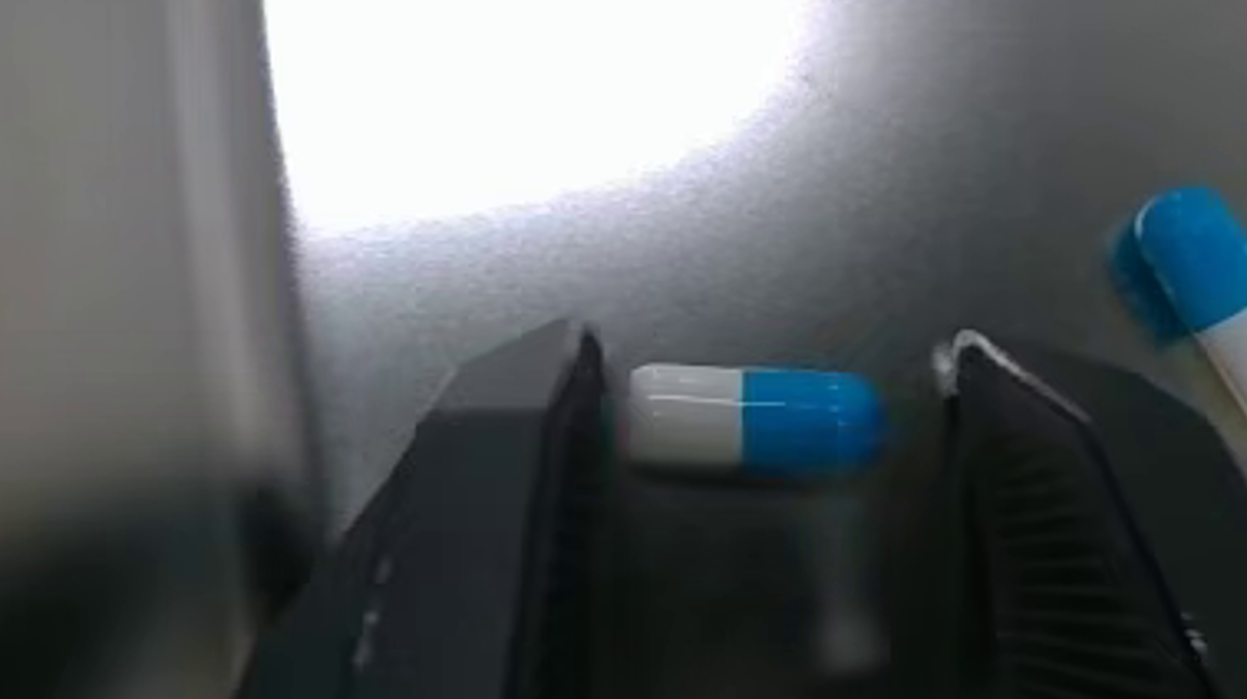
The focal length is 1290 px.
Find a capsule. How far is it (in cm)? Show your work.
Pixel: (697, 417)
Opposite edges: (628, 415), (882, 427)
Apparent span = sqrt((882 - 628)**2 + (427 - 415)**2) = 254 px
Physical span ~ 2.0 cm
Depth = focal length * physical span / apparent span = 1290 * 2.0 / 254 = 10.2 cm
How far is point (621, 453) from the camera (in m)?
0.10
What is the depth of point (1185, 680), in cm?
6.0
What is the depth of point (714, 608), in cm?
10.0
